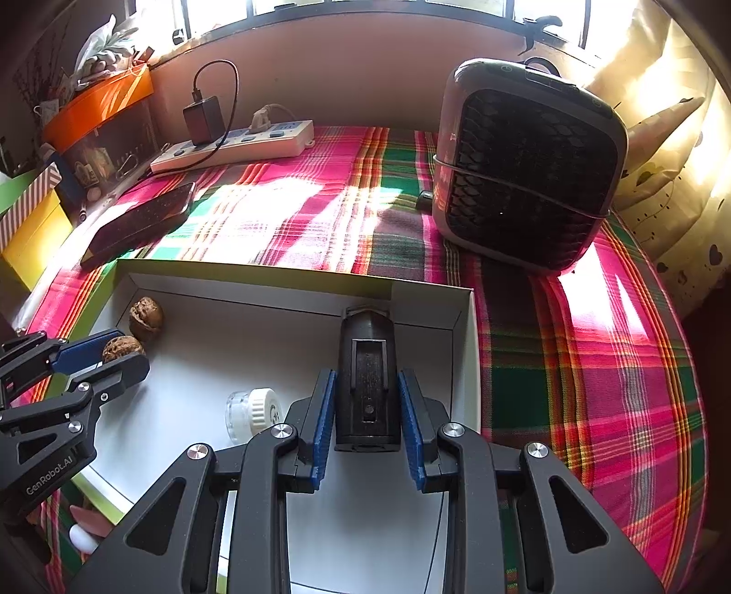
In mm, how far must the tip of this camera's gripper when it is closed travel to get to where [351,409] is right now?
24

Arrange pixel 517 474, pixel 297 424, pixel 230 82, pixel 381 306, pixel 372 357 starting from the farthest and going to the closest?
pixel 230 82 → pixel 381 306 → pixel 372 357 → pixel 297 424 → pixel 517 474

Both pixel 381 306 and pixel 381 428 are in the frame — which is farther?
pixel 381 306

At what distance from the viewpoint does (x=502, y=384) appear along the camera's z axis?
13.3cm

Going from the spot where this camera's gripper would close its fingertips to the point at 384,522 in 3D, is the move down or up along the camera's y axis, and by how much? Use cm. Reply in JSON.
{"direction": "down", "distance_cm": 5.6}

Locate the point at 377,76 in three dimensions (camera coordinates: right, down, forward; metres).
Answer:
(0.021, -0.353, 0.325)

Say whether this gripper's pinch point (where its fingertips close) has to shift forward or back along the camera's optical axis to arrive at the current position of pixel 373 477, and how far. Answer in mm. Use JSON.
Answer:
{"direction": "back", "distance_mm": 21}

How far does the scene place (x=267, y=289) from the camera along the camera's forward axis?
14.6 centimetres

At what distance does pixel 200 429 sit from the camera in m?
0.118

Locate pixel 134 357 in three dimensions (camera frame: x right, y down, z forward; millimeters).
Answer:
(-130, 29, 119)

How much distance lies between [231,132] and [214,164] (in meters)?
0.070

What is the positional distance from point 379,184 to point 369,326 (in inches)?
6.81

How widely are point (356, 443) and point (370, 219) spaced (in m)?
0.165

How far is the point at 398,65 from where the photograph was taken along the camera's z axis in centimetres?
30.5

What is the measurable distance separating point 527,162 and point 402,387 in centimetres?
13.1

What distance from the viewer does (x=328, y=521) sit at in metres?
0.096

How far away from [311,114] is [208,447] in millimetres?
487

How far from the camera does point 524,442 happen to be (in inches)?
4.47

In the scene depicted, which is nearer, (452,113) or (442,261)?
(452,113)

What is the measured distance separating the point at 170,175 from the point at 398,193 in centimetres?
34.1

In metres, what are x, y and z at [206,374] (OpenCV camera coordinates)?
(-0.087, 0.038, 0.137)

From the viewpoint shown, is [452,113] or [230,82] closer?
[452,113]

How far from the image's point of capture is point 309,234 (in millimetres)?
203

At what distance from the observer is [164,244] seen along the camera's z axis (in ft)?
0.681

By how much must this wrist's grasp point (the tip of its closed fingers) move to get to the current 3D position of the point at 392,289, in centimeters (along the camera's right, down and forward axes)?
(1.2, -4.5, 0.0)

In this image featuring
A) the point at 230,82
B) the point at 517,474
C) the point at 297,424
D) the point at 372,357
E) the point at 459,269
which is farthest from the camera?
the point at 230,82

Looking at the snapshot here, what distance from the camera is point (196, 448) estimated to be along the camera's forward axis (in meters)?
0.063
